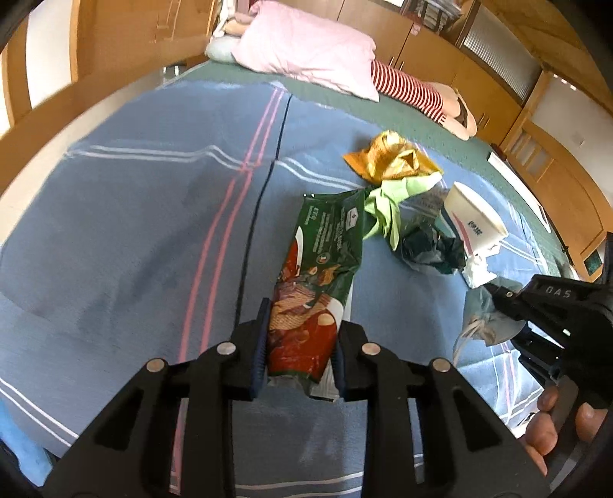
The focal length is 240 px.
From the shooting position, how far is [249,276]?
177mm

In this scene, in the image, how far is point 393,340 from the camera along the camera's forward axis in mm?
172

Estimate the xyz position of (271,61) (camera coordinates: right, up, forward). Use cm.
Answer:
(-7.5, 53.8, 52.6)

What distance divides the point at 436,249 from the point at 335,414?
0.17m

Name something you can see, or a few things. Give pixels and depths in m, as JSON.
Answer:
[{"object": "mask", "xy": [483, 314], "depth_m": 0.134}, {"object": "blue plaid blanket", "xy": [127, 215], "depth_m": 0.176}]

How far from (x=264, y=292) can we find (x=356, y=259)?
0.08 m

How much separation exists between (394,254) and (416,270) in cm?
3.0

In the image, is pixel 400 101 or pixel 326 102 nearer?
pixel 326 102

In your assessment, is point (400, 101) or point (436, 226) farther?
point (400, 101)

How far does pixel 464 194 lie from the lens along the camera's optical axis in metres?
0.20

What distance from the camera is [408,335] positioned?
0.18m

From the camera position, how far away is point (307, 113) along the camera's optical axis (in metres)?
0.40

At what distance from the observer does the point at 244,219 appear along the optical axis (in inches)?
8.20

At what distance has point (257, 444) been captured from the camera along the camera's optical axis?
105mm

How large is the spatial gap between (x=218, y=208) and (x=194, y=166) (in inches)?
2.78

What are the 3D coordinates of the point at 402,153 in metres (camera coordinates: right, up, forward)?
(0.131, 0.114, 0.254)

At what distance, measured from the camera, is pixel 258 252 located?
0.631ft

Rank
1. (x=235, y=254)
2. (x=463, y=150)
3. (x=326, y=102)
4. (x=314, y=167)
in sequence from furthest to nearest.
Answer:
1. (x=463, y=150)
2. (x=326, y=102)
3. (x=314, y=167)
4. (x=235, y=254)
